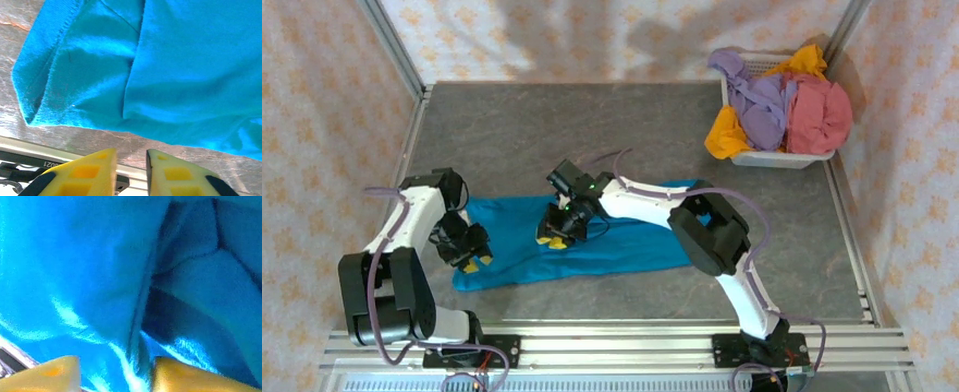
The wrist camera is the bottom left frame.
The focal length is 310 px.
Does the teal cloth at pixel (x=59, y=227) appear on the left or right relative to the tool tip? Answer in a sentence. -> With respect to the fingers, the teal cloth at pixel (x=59, y=227) is located on the left.
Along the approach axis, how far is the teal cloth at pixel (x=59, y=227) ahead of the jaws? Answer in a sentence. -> Only counting the approach direction, the teal cloth at pixel (x=59, y=227) is forward of the fingertip plane by 0.7 in.
